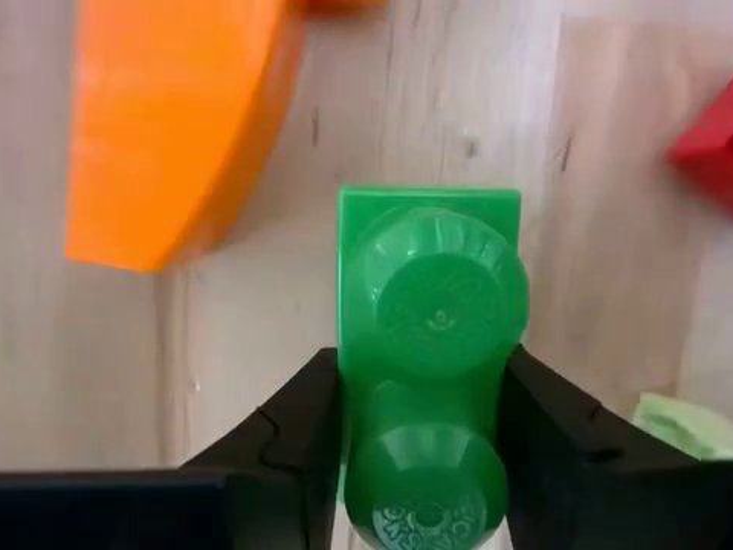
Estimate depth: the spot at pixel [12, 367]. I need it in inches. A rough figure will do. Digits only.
5
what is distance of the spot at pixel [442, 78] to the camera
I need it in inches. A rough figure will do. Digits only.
5
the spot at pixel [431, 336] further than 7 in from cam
No.
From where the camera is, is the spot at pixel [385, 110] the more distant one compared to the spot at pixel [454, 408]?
Yes.
